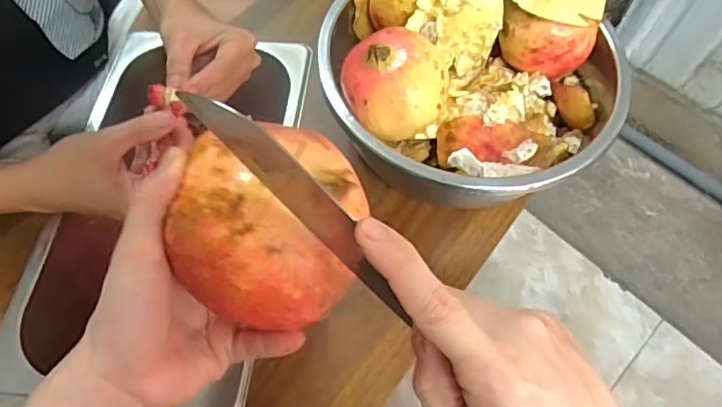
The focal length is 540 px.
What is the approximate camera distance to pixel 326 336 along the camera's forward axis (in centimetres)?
45.6

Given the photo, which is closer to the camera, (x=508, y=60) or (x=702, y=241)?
(x=508, y=60)

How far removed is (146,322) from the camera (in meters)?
0.248

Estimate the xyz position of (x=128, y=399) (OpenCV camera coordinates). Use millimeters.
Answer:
(-106, 89, 248)

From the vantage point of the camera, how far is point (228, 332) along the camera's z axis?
0.290 meters

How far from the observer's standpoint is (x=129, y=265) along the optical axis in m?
0.245

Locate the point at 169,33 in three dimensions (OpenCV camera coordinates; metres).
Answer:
(-0.144, -0.128, 0.407)

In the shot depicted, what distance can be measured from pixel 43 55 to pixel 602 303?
0.929 metres

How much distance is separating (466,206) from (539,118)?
10.8 centimetres

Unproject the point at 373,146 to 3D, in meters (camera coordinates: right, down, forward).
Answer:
(0.010, -0.046, 0.431)

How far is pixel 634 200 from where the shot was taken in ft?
3.523

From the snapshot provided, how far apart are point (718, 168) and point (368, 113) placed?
93.3 cm

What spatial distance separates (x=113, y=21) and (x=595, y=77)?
1.857ft

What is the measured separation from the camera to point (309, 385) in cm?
44.7

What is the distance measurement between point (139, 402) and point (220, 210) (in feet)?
0.331

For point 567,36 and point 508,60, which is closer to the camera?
point 567,36

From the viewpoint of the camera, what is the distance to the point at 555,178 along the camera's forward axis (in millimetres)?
422

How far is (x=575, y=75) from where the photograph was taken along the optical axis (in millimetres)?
533

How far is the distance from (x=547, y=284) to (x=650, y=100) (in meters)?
0.438

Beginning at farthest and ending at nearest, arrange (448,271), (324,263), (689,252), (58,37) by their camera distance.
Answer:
(689,252) > (58,37) > (448,271) > (324,263)

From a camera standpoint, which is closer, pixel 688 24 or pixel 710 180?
pixel 688 24

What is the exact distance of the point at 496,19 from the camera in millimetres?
464

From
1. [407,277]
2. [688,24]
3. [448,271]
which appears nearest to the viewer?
[407,277]
